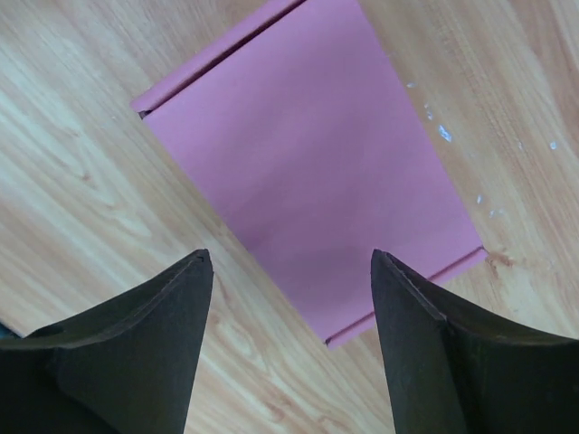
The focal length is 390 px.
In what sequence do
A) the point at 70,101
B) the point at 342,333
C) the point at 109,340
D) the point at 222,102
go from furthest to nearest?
the point at 342,333 > the point at 70,101 > the point at 222,102 > the point at 109,340

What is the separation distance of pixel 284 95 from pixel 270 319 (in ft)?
0.371

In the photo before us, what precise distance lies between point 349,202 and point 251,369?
113mm

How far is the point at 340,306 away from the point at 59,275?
0.125 meters

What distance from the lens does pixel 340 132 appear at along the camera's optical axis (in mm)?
135

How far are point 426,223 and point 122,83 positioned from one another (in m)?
0.130

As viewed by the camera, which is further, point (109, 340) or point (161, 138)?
point (161, 138)

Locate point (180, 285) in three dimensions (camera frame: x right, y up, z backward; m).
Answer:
(-0.031, -0.019, -0.109)

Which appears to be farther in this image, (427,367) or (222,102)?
(222,102)

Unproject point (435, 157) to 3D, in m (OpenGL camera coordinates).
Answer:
(0.055, 0.022, -0.145)

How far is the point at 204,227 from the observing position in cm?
17.2

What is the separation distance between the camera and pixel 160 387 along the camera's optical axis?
0.305 ft

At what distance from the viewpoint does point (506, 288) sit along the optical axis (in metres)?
0.203

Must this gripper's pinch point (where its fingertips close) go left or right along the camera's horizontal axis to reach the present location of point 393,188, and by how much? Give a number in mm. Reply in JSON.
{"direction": "right", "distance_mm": 45}

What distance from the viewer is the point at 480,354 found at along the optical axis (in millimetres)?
62

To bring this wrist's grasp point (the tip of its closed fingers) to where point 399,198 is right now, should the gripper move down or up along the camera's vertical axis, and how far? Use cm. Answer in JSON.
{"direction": "up", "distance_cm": 2.4}

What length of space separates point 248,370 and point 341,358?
0.164 ft

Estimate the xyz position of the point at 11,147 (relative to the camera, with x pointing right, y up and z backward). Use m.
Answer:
(-0.109, 0.027, -0.151)

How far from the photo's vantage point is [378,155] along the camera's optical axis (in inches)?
5.52

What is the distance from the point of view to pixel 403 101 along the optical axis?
135mm

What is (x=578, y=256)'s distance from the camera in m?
0.200

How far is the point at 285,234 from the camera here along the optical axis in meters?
0.148

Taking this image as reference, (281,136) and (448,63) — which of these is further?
(448,63)

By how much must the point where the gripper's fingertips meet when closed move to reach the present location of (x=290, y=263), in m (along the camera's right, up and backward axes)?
(0.006, -0.001, -0.004)

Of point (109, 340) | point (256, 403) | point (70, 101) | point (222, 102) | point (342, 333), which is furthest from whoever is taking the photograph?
point (256, 403)

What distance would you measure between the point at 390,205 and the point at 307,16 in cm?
7.3

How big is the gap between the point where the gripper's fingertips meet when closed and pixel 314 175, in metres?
0.036
